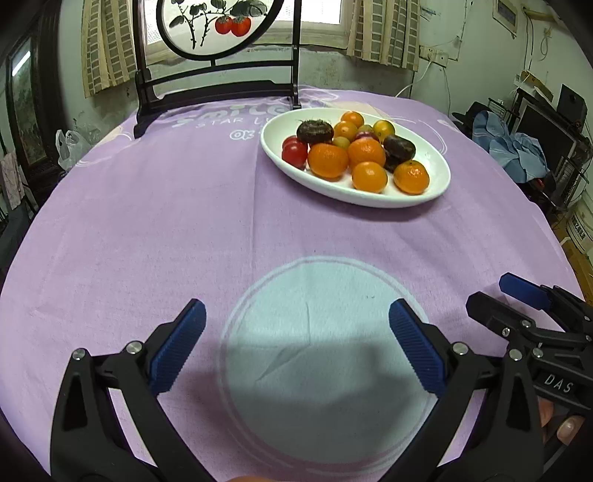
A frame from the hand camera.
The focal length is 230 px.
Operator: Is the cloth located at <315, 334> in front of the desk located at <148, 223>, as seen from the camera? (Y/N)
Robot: Y
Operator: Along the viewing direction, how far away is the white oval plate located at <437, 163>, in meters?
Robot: Its depth is about 0.265 meters.
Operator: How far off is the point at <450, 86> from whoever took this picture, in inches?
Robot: Roughly 33.3 inches from the viewpoint.
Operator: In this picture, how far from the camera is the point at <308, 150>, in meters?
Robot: Maybe 0.240 meters.
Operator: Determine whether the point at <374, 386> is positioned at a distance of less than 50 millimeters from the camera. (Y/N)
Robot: N
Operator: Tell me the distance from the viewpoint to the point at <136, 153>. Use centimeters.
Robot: Approximately 29.1 centimeters.
